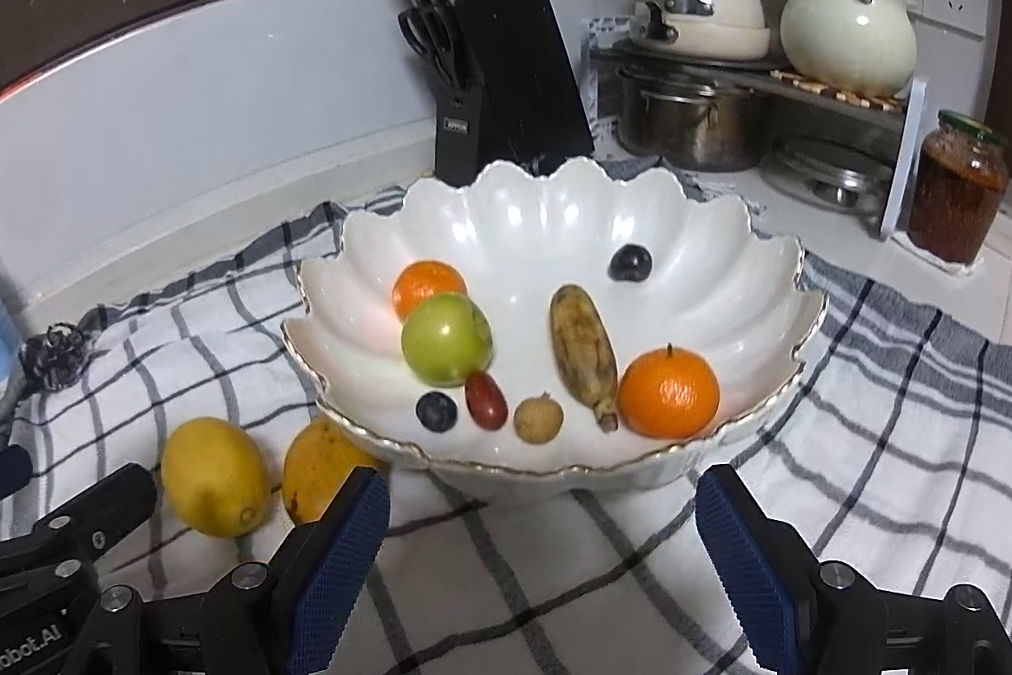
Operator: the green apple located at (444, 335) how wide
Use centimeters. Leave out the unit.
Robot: 4.6
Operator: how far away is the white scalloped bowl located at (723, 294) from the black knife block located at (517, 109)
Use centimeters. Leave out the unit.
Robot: 29.4
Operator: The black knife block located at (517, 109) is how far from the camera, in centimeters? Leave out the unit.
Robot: 47.4
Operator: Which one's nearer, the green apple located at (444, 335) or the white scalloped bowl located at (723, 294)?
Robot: green apple
